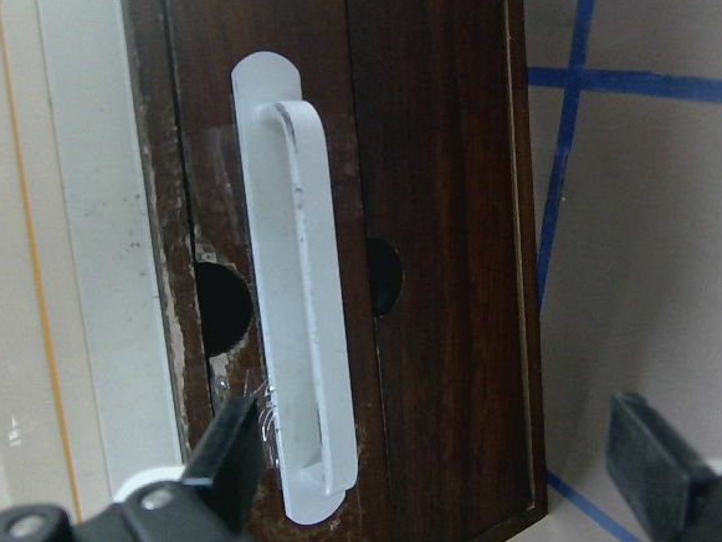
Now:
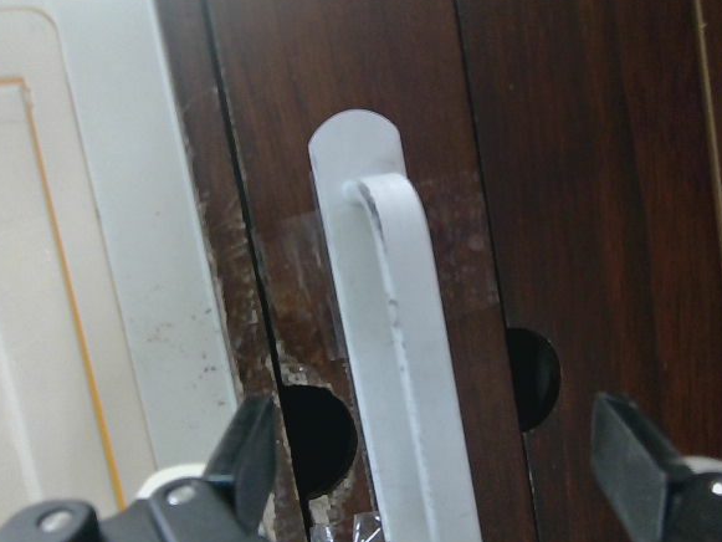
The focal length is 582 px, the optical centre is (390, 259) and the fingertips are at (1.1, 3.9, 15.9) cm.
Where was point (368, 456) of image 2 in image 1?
[261, 322]
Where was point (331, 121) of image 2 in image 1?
[250, 57]
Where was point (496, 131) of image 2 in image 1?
[368, 88]
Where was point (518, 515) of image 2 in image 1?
[368, 379]
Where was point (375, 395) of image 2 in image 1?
[270, 274]
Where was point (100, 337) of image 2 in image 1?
[43, 207]
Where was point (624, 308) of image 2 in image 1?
[448, 233]
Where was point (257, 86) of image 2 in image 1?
[194, 20]
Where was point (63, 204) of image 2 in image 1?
[21, 90]
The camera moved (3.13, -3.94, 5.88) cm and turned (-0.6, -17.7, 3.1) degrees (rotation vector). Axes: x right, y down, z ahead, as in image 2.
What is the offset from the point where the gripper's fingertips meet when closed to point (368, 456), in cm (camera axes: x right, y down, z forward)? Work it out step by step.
In image 1: (261, 322)
Lens distortion: small
Corrected for the turn = (261, 322) rotated by (0.6, 17.7, -3.1) degrees = (446, 317)
Shift in y = 317 - 456 = -139 px
Pixels from centre = 317 - 259 = 58 px
Depth = (focal length * move down - pixels from centre * move ahead) / shift = (582 * (-3.94) - 58 * 5.88) / (-139) = (-2293.08 - 341.04) / (-139) = -2634.12 / (-139) = 19.0 cm
Right of the camera = (x - centre x) * depth / focal length = (368 - 390) * 19.0 / 582 = -0.7 cm
Down from the camera = (y - centre y) * depth / focal length = (456 - 259) * 19.0 / 582 = 6.4 cm
From the fingertips = (right, down, depth) - fingertips = (-0.7, 6.4, 19.0) - (1.1, 3.9, 15.9) = (-1.8, 2.5, 3.1) cm
Between the fingers? no
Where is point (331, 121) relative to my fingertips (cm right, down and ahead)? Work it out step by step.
In image 1: (250, 57)
Lens distortion: small
Corrected for the turn = (250, 57) rotated by (0.6, 17.7, -3.1) degrees = (422, 59)
Shift in x = 422 - 331 = 91 px
Pixels from centre = 422 - 390 = 32 px
Depth = (focal length * move right - pixels from centre * move ahead) / shift = (582 * 3.13 - 32 * 5.88) / 91 = (1821.66 - 188.16) / 91 = 1633.5 / 91 = 18.0 cm
Right of the camera = (x - centre x) * depth / focal length = (331 - 390) * 18.0 / 582 = -1.8 cm
Down from the camera = (y - centre y) * depth / focal length = (121 - 259) * 18.0 / 582 = -4.3 cm
From the fingertips = (right, down, depth) - fingertips = (-1.8, -4.3, 18.0) - (1.1, 3.9, 15.9) = (-2.9, -8.2, 2.1) cm
Between the fingers? no
